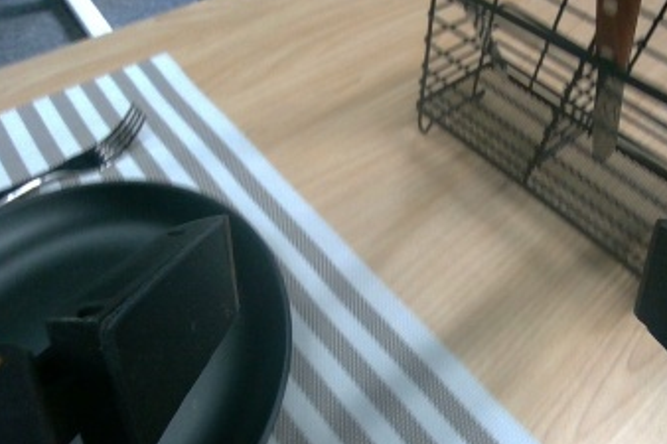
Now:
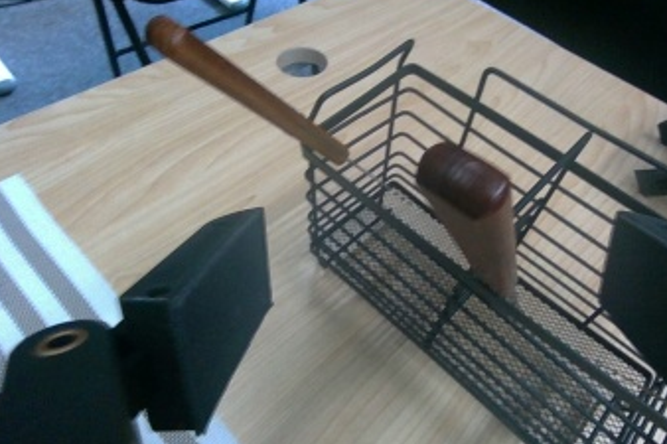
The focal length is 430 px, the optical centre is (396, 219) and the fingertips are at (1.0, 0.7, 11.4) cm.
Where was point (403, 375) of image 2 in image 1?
[498, 219]
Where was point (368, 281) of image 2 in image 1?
[476, 135]
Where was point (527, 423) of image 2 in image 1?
[627, 250]
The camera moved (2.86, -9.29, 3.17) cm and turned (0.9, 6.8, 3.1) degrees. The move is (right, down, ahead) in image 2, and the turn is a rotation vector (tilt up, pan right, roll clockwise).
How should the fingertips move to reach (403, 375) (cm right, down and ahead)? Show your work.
In image 1: (498, 219)
Lens distortion: small
Without the rotation = (498, 219) rotated by (-0.9, -6.8, -3.1) degrees = (445, 222)
Disparity in y = 222 − 375 = -153 px
Pixels from centre = 222 − 219 = 3 px
Depth = (focal length × move down − pixels from centre × move ahead) ÷ disparity = (430 × (-9.29) − 3 × 3.17) ÷ (-153) = (-3994.7 − 9.51) ÷ (-153) = -4004.21 ÷ (-153) = 26.2 cm
Right of the camera = (x − centre x) × depth ÷ focal length = (403 − 396) × 26.2 ÷ 430 = 0.4 cm
Down from the camera = (y − centre y) × depth ÷ focal length = (375 − 219) × 26.2 ÷ 430 = 9.5 cm
From the fingertips = (right, down, depth) − fingertips = (0.4, 9.5, 26.2) − (1.0, 0.7, 11.4) = (-0.6, 8.8, 14.8) cm
Would closing now pinch that exact spot? no
